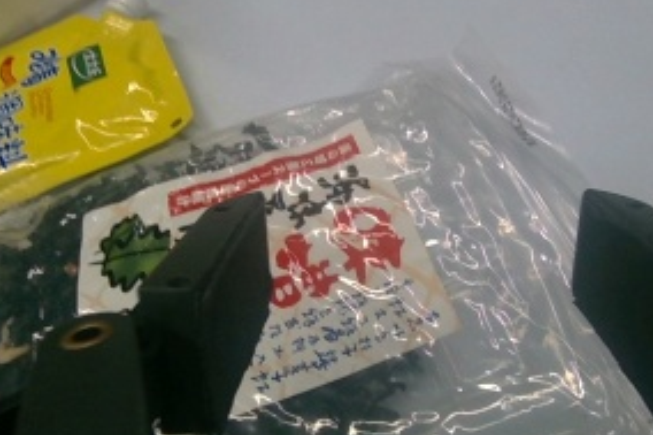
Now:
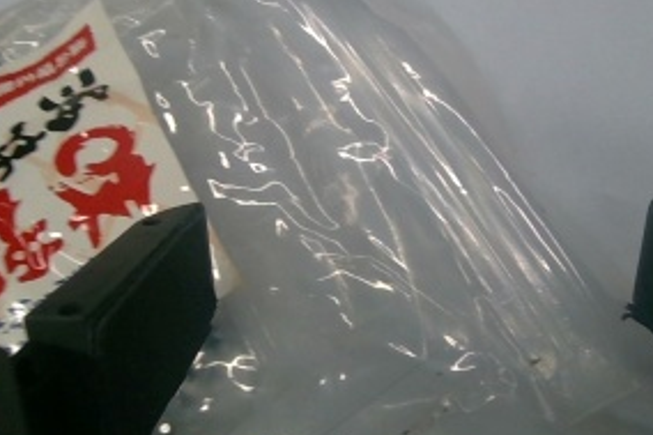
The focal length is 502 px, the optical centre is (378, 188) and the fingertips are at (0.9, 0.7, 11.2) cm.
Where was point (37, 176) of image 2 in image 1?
[322, 230]
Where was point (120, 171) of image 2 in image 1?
[380, 239]
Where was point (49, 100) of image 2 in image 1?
[325, 180]
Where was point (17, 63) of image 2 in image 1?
[298, 150]
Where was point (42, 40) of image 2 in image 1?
[312, 137]
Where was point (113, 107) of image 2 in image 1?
[374, 194]
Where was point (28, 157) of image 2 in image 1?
[315, 216]
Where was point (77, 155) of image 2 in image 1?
[350, 222]
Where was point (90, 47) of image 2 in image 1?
[354, 150]
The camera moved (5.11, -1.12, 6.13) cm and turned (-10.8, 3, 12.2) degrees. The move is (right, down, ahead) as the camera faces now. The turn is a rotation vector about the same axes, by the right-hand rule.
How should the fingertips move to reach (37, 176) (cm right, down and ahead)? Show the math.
In image 1: (322, 230)
Lens distortion: small
With the camera's turn undone = (322, 230) rotated by (10.8, -3, -12.2) degrees = (295, 150)
Parallax in x = 295 − 37 = 258 px
Pixels from centre = 295 − 378 = -83 px
Depth = (focal length × move right − pixels from centre × move ahead) / parallax = (502 × 5.11 − (-83) × 6.13) / 258 = (2565.22 − (-508.79)) / 258 = 3074.01 / 258 = 11.9 cm
Right of the camera = (x − centre x) × depth / focal length = (37 − 378) × 11.9 / 502 = -8.1 cm
Down from the camera = (y − centre y) × depth / focal length = (176 − 188) × 11.9 / 502 = -0.3 cm
From the fingertips = (right, down, depth) − fingertips = (-8.1, -0.3, 11.9) − (0.9, 0.7, 11.2) = (-9.0, -1.0, 0.7) cm
If I closed now, would that point be between the fingertips? no
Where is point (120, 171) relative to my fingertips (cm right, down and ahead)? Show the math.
In image 1: (380, 239)
Lens distortion: small
With the camera's turn undone = (380, 239) rotated by (10.8, -3, -12.2) degrees = (355, 146)
Parallax in x = 355 − 120 = 235 px
Pixels from centre = 355 − 378 = -23 px
Depth = (focal length × move right − pixels from centre × move ahead) / parallax = (502 × 5.11 − (-23) × 6.13) / 235 = (2565.22 − (-140.99)) / 235 = 2706.21 / 235 = 11.5 cm
Right of the camera = (x − centre x) × depth / focal length = (120 − 378) × 11.5 / 502 = -5.9 cm
Down from the camera = (y − centre y) × depth / focal length = (171 − 188) × 11.5 / 502 = -0.4 cm
From the fingertips = (right, down, depth) − fingertips = (-5.9, -0.4, 11.5) − (0.9, 0.7, 11.2) = (-6.8, -1.1, 0.3) cm
If I closed now, would that point be between the fingertips? no
